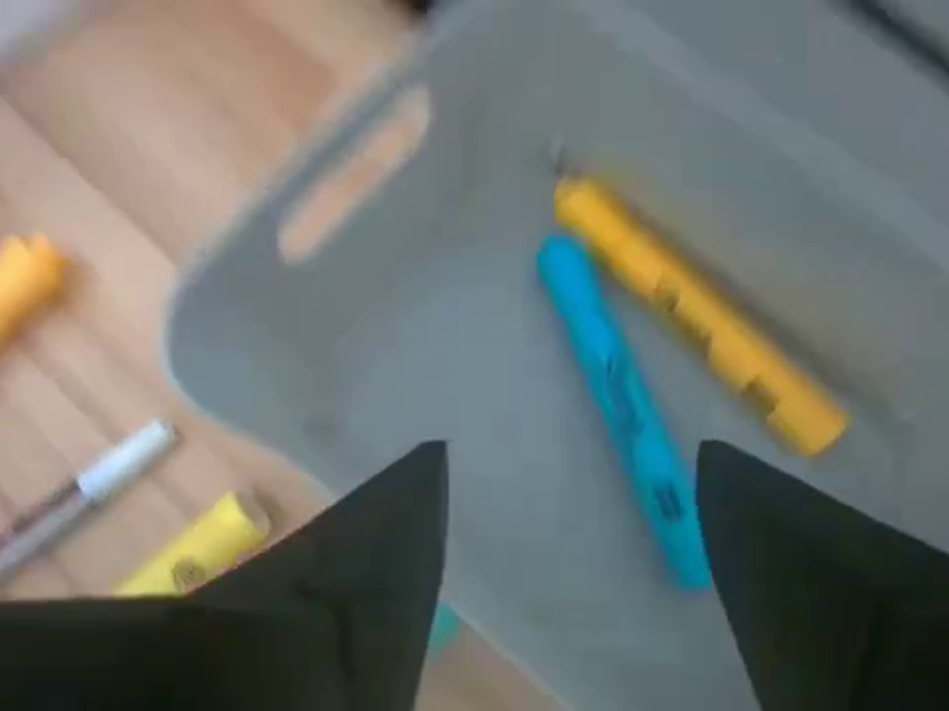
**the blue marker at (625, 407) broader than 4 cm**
No

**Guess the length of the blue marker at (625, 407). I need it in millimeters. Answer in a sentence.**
The longest visible dimension of the blue marker at (625, 407) is 124 mm.

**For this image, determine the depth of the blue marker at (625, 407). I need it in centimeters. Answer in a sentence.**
The camera sees the blue marker at (625, 407) at a depth of 21 cm.

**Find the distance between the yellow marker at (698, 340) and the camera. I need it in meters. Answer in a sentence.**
From where the picture was taken, the yellow marker at (698, 340) is about 0.22 m away.

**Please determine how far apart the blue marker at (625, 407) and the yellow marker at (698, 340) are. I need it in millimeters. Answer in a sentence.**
Taking depth into account, the blue marker at (625, 407) and the yellow marker at (698, 340) are 35 mm apart.

